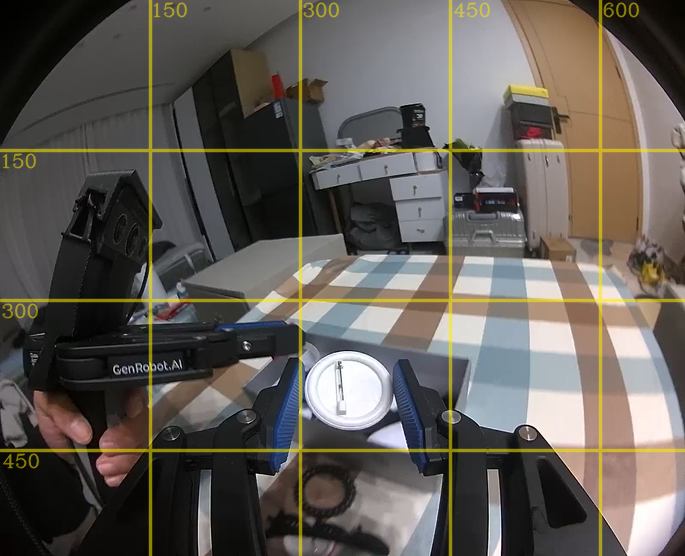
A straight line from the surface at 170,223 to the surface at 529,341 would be 357cm long.
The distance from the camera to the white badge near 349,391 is 12cm.
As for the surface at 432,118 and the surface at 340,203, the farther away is the surface at 340,203.
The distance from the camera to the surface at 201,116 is 206cm.
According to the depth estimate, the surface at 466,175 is 168cm from the camera.
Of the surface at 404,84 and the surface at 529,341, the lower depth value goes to the surface at 529,341.
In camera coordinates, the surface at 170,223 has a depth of 266cm.
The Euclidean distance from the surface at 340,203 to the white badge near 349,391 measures 224cm.
